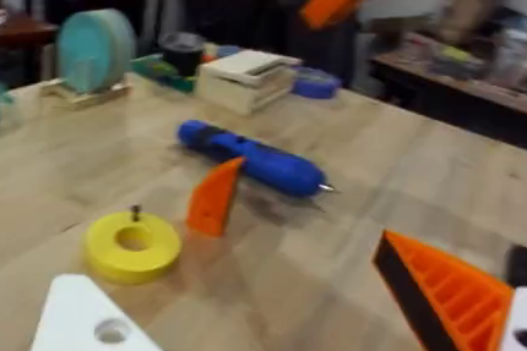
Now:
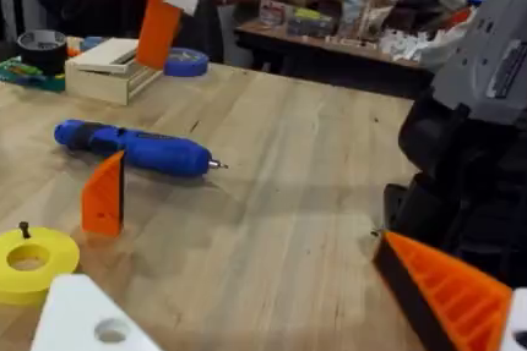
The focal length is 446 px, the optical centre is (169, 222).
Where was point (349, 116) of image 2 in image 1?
[484, 167]
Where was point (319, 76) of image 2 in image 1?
[454, 120]
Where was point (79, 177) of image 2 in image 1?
[191, 175]
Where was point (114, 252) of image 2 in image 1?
[212, 252]
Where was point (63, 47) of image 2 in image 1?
[200, 51]
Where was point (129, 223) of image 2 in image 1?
[231, 227]
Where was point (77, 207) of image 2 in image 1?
[186, 202]
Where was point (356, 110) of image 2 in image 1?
[492, 161]
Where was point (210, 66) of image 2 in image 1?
[340, 91]
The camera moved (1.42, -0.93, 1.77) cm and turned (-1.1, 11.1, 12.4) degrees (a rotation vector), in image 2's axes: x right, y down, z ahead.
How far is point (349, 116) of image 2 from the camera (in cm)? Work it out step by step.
In image 1: (484, 167)
Lens distortion: small
With the camera's turn undone = (484, 167) rotated by (1.1, -11.1, -12.4) degrees = (353, 113)
Shift in x = 353 - 349 = 4 px, too small to triangulate
Depth by eye ~ 77.7 cm
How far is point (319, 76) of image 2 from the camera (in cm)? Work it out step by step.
In image 1: (454, 120)
Lens distortion: small
With the camera's turn undone = (454, 120) rotated by (1.1, -11.1, -12.4) degrees = (320, 75)
Shift in x = 320 - 319 = 1 px, too small to triangulate
Depth by eye ~ 216.8 cm
